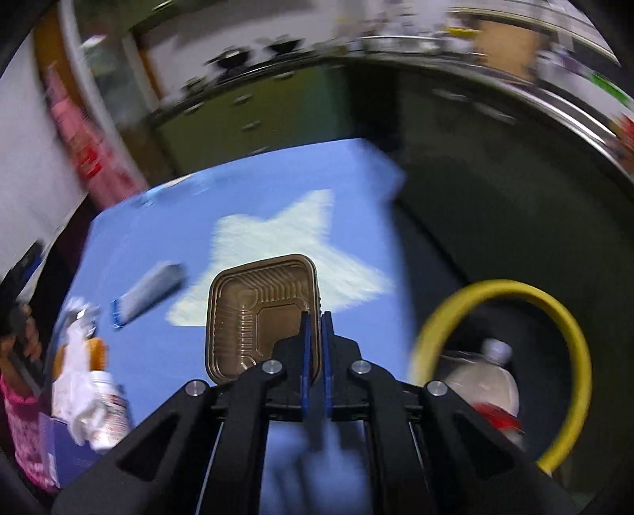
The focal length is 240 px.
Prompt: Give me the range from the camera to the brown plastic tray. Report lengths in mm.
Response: 147

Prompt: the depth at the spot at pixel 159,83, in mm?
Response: 1332

